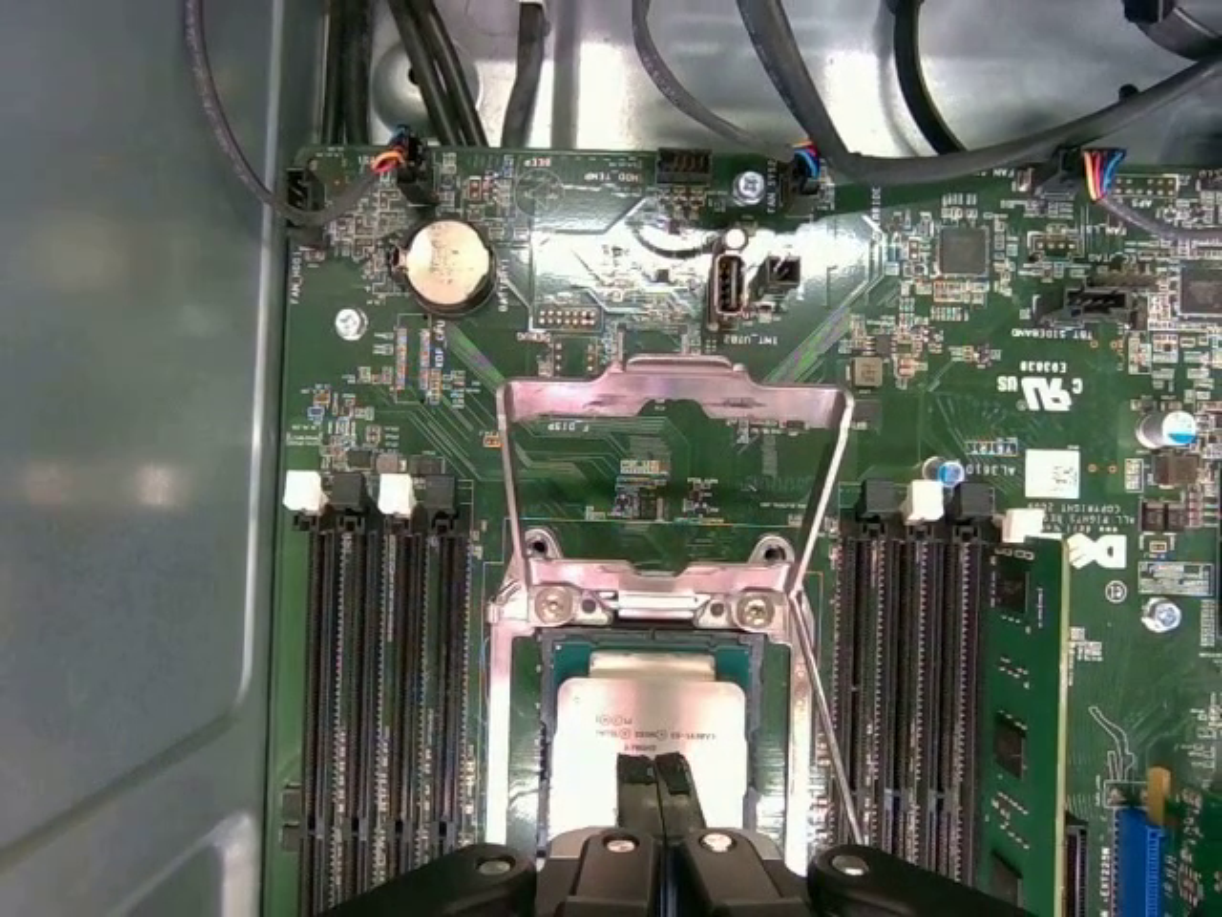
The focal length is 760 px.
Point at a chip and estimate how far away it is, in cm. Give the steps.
Location: (961, 243)
Opposite edges: (938, 251), (988, 251)
Span in the image = 988 - 938 = 50 px
Real span ≈ 1.2 cm
Distance = focal length · real span / span in the image = 760 · 1.2 / 50 = 18.2 cm
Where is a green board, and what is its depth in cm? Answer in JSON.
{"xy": [923, 306], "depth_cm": 18.0}
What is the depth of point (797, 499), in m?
0.179
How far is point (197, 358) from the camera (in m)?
0.151
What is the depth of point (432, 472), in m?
0.180
